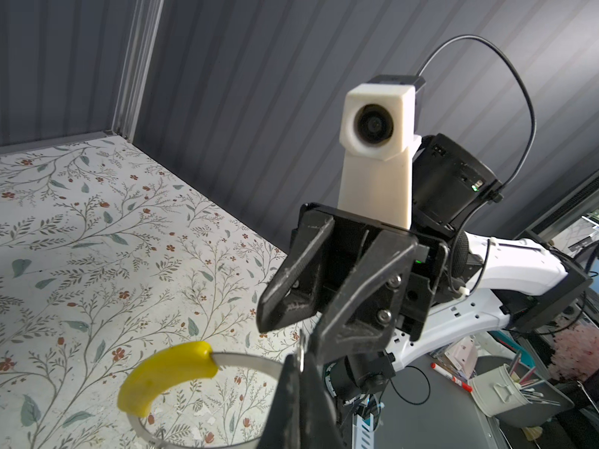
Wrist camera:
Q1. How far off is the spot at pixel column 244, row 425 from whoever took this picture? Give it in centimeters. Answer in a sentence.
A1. The image puts the spot at pixel column 244, row 425 at a depth of 37.3 centimetres.

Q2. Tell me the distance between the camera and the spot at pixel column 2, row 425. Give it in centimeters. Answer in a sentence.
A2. The camera is separated from the spot at pixel column 2, row 425 by 25.5 centimetres.

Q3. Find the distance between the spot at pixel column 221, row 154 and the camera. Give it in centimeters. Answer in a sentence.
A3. The spot at pixel column 221, row 154 lies at roughly 69.6 centimetres from the camera.

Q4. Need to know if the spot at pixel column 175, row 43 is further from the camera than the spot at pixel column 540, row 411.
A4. No

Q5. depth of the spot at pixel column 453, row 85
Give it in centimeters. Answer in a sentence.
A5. Measured from the camera, the spot at pixel column 453, row 85 is 52.1 centimetres away.

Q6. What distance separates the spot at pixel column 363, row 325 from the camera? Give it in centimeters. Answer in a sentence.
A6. The estimated depth of the spot at pixel column 363, row 325 from the camera is 15.3 centimetres.

